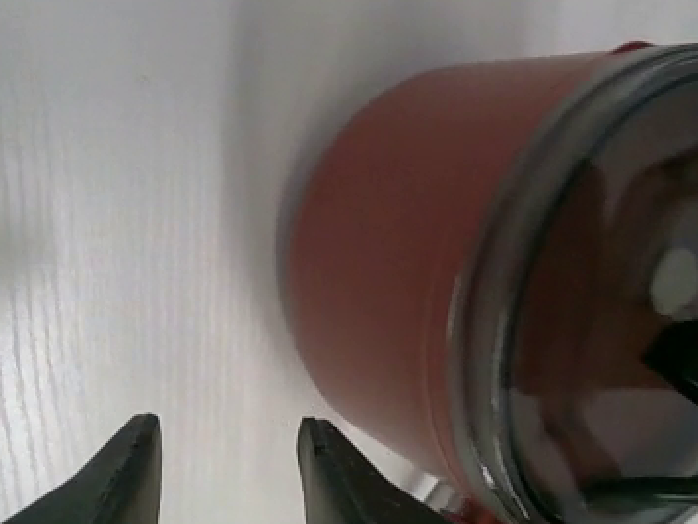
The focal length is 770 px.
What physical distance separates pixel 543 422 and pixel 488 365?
1.05 inches

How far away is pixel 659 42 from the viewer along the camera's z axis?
1.226 ft

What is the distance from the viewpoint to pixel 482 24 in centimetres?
31.3

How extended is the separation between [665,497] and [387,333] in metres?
0.092

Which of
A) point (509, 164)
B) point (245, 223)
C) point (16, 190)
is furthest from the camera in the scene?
point (245, 223)

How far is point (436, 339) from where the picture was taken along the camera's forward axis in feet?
0.651

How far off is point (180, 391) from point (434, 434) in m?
0.099

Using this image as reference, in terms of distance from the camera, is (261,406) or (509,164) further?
(261,406)

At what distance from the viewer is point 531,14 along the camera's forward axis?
32.6 centimetres

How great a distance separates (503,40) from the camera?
1.050ft

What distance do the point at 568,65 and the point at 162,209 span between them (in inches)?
4.98

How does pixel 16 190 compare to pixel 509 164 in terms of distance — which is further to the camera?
pixel 16 190

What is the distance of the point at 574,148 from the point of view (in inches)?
7.68

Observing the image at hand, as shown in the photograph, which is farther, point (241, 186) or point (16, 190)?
point (241, 186)

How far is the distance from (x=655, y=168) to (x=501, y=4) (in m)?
0.126

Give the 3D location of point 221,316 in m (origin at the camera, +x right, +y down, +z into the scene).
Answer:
(-0.045, 0.019, 0.267)

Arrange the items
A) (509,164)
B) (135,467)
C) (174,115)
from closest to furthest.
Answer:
(135,467) → (509,164) → (174,115)

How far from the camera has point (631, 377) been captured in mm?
225

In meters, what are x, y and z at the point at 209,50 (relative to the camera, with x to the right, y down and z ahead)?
(-0.045, -0.067, 0.249)

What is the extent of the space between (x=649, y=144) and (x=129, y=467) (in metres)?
0.162

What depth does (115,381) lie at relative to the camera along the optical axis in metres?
0.248

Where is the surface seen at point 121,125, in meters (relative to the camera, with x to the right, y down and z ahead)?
(-0.071, -0.042, 0.236)

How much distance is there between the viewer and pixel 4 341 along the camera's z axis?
22.4 centimetres
